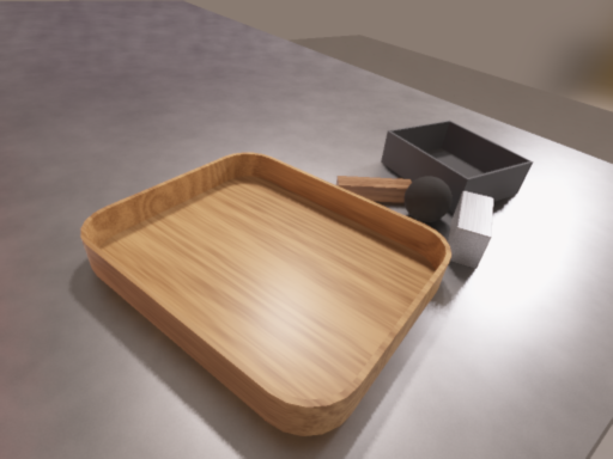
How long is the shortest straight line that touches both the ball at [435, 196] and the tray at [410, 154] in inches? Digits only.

0.6

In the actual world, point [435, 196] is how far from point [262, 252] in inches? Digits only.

6.2

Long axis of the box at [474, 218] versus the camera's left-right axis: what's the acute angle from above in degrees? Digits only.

67

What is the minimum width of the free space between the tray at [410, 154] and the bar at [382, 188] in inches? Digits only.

0.8

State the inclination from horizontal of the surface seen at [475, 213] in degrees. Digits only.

0

